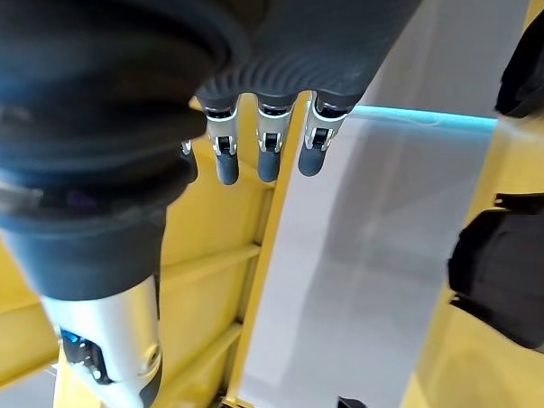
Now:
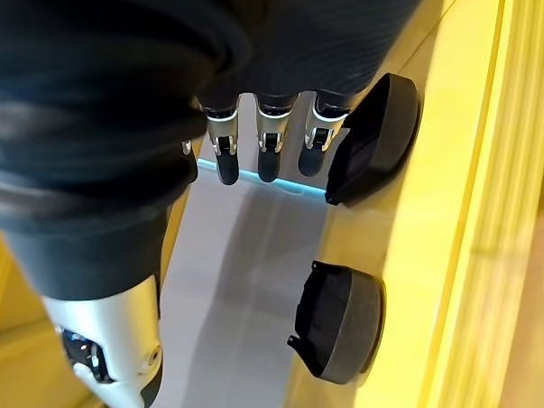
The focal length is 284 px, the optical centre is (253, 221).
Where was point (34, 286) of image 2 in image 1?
on the gripper
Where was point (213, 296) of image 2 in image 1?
[322, 251]
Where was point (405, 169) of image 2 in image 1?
out of view
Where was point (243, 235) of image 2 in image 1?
[355, 182]
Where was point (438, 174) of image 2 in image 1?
out of view
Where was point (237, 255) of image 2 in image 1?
[349, 206]
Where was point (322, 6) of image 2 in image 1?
on the gripper
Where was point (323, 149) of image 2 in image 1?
on the gripper
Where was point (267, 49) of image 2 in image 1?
on the gripper
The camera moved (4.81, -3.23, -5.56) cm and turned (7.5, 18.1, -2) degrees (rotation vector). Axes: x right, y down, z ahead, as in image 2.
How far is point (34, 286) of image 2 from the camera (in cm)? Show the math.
Same point in image 1: it moves with the camera, so can't triangulate
Estimated depth ≈ 6.3 cm
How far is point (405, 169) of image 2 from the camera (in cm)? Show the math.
Same point in image 1: out of view, so can't triangulate
Estimated depth ≈ 29.3 cm
